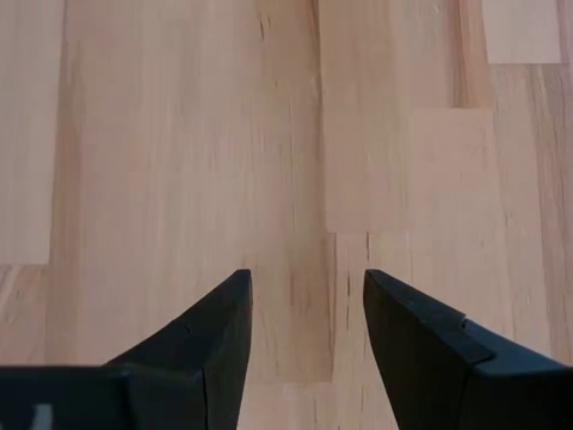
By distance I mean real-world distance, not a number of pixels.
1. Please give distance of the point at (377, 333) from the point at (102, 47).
20 cm
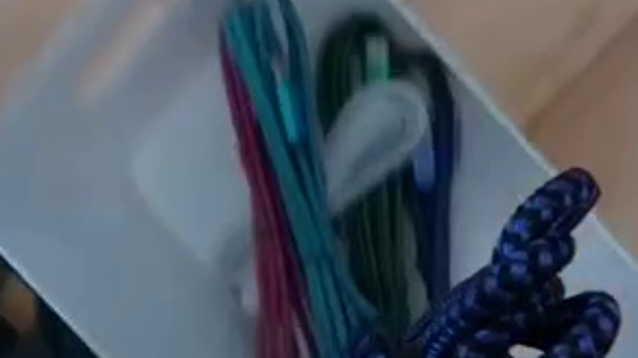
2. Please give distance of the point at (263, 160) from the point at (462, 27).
9 cm
